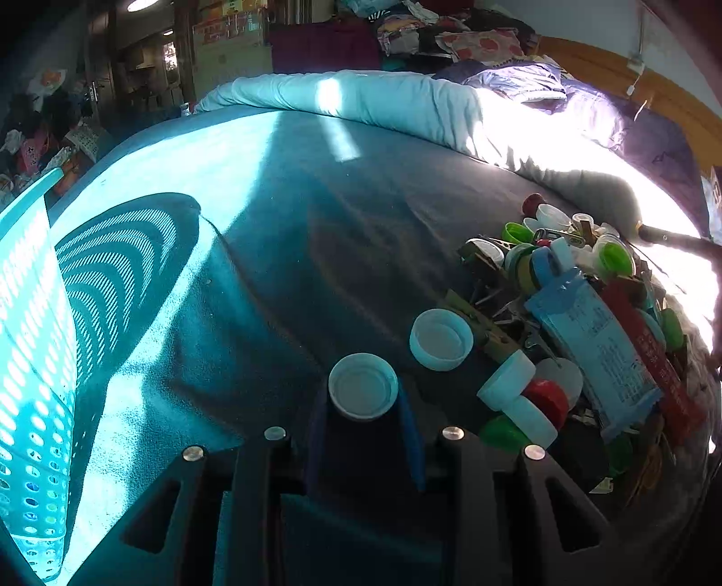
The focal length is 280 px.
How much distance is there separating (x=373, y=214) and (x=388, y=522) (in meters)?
0.209

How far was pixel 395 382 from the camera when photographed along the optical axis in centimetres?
11.2

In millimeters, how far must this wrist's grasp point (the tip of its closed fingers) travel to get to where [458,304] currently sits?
68

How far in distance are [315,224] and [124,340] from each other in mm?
160

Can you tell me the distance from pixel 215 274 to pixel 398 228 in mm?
137

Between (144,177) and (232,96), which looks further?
(232,96)

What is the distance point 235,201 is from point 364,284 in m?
0.168

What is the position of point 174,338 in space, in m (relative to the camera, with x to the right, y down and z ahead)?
(-0.103, 0.016, 0.126)

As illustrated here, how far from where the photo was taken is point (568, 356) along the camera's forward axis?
120 millimetres

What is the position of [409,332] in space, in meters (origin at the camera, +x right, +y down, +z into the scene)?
(0.025, 0.012, 0.142)

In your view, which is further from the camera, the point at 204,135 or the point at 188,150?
the point at 204,135

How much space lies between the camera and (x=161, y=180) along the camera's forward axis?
0.293m

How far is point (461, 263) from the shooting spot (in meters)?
0.181

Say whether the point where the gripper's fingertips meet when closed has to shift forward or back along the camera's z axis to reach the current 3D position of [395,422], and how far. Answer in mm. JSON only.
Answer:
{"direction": "back", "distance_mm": 21}

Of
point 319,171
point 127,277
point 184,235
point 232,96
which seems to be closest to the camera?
point 127,277

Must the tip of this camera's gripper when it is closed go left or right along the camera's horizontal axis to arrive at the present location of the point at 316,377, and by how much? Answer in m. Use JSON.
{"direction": "left", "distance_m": 0.020}

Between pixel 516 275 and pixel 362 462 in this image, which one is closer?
pixel 362 462

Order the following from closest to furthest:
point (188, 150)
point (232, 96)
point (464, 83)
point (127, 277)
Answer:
point (127, 277), point (188, 150), point (464, 83), point (232, 96)

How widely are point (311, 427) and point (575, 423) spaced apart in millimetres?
132

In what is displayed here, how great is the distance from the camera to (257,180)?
26.1 cm

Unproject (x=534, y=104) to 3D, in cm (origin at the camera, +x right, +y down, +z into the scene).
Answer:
(32.9, -38.8, 33.6)

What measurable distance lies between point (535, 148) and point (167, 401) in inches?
19.28

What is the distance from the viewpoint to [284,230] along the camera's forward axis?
197mm

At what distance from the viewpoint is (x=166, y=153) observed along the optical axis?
38.3 centimetres

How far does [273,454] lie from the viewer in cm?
6.9

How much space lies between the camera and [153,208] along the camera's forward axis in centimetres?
23.6

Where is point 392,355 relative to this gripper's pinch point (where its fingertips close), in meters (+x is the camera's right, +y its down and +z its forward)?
(0.015, -0.012, 0.001)
